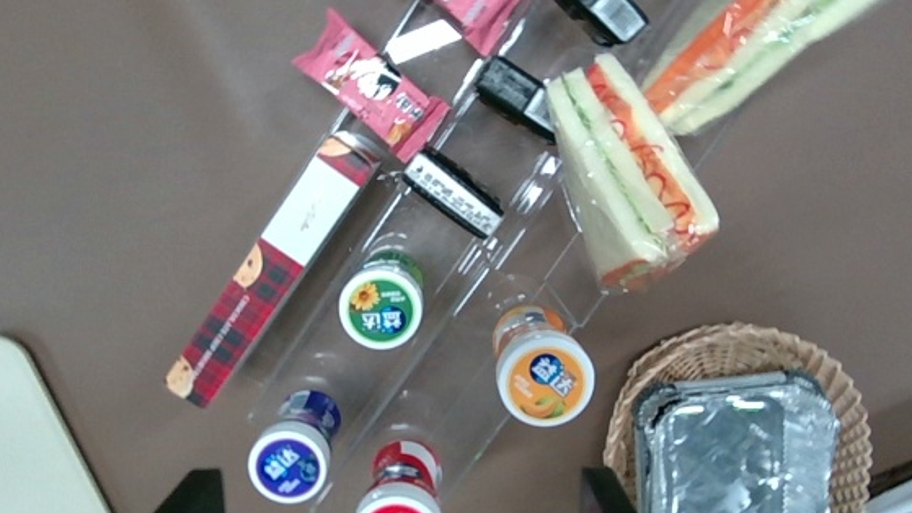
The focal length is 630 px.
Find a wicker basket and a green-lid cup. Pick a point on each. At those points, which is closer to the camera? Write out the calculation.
Wicker basket: at (832, 374), depth ≈ 52.9 cm
Green-lid cup: at (379, 309), depth ≈ 41.3 cm
Depths: 41.3 < 52.9
Answer: green-lid cup
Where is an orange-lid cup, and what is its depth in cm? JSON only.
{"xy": [544, 374], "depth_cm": 35.5}
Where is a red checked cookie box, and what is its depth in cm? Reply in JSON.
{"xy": [268, 278], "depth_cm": 47.3}
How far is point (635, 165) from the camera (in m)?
0.348
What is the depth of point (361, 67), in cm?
48.8
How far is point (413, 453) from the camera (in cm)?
43.4
